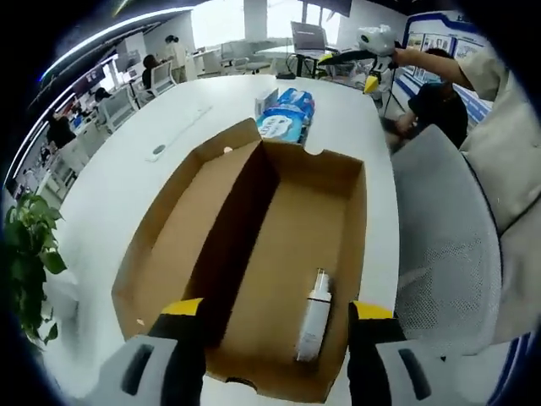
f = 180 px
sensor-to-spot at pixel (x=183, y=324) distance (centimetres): 7.4
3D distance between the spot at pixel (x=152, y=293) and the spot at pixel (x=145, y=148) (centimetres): 46.1
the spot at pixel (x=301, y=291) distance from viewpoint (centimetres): 22.2
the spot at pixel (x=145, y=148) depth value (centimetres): 39.9
